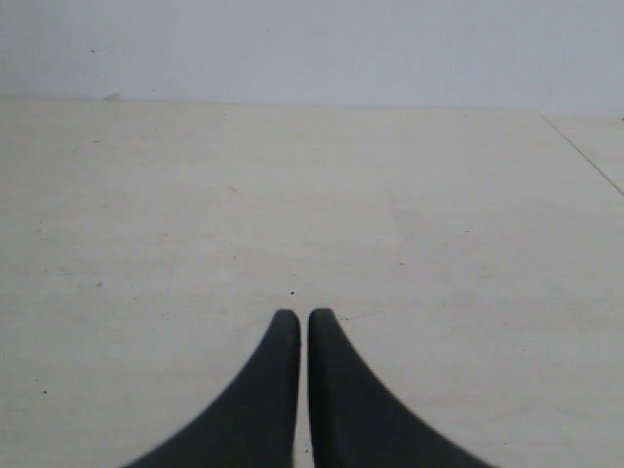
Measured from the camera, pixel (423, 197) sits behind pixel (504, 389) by nineteen centimetres.
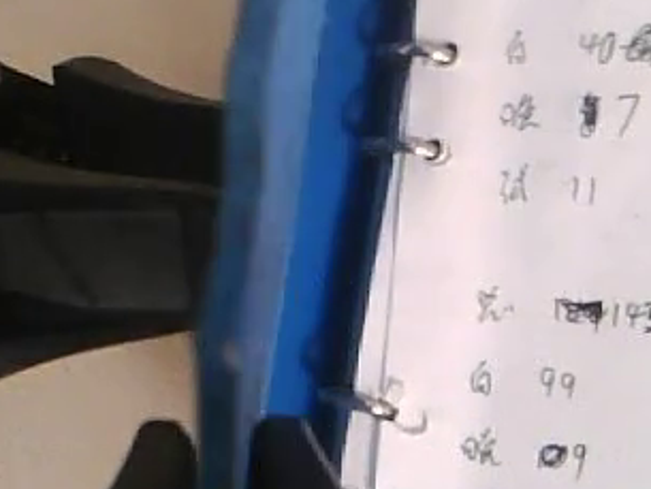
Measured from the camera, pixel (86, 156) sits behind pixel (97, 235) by five centimetres.
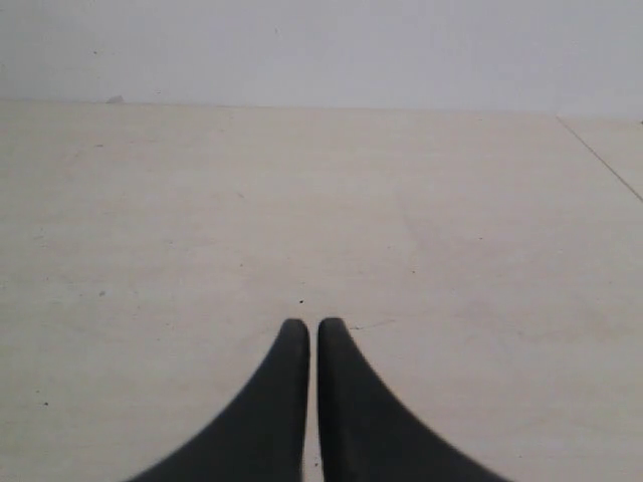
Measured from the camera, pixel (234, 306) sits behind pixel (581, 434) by seven centimetres.
